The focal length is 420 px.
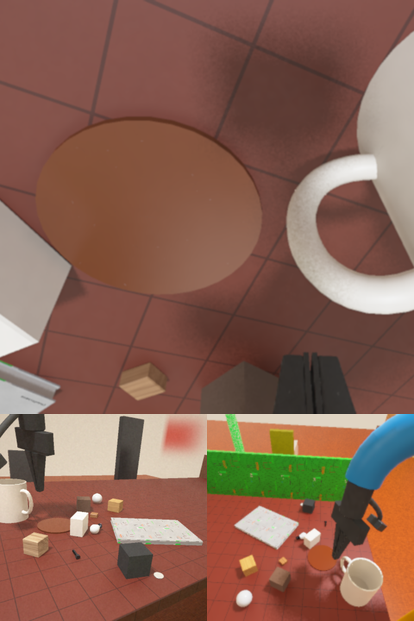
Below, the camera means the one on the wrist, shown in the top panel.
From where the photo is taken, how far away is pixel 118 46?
15.8cm

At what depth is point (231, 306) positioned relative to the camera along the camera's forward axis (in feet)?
0.799

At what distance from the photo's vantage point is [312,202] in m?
0.140

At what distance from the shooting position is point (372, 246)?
211 millimetres

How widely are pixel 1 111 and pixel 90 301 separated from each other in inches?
4.48

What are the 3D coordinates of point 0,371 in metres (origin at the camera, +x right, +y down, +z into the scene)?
(-0.126, 0.102, 0.279)

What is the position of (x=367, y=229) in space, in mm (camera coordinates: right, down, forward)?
(82, 12, 204)

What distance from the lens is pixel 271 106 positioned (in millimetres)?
168

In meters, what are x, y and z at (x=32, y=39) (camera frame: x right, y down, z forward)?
(-0.062, -0.060, 0.159)

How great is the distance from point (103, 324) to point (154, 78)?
156 millimetres

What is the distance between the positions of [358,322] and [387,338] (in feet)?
0.095

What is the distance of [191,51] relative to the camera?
0.157m

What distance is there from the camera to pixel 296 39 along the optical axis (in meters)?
0.152

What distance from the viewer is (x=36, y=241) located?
8.34 inches

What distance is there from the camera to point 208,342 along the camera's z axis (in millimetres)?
265
